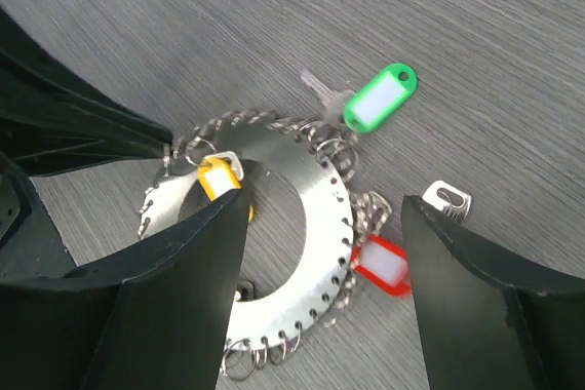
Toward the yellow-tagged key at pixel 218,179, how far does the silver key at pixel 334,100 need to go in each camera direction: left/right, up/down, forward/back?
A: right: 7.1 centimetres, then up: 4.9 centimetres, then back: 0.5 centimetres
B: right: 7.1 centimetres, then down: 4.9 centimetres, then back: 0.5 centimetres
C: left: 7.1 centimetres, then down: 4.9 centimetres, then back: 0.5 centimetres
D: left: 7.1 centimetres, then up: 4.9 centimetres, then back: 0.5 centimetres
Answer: C
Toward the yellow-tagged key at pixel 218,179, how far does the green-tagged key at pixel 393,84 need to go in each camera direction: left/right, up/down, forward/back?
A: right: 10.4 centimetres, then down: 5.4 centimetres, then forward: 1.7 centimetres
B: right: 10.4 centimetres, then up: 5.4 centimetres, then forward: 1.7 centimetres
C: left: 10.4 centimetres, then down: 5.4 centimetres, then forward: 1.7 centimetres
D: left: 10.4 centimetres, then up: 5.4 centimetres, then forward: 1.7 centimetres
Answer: C
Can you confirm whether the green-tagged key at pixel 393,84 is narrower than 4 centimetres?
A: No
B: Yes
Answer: B
